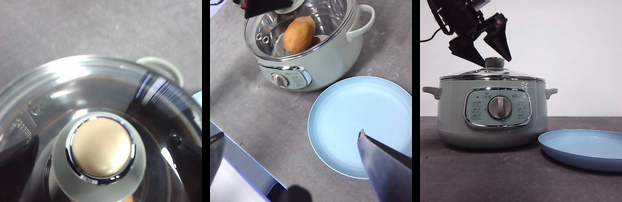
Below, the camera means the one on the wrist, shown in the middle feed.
<question>Width of the potato at (299, 34) please. I need it in m. A rough figure will do. Answer in a sentence.</question>
<answer>To grasp the potato at (299, 34), the gripper must open about 0.06 m.</answer>
<question>I'd like the real length of the potato at (299, 34), please. I need it in m. A rough figure will do. Answer in a sentence.</question>
<answer>The span of the potato at (299, 34) along its longest direction is 0.09 m.</answer>
<question>For this image, determine the depth of the potato at (299, 34). I need it in m. A rough figure will do. Answer in a sentence.</question>
<answer>From the lens, the potato at (299, 34) is about 0.42 m away.</answer>
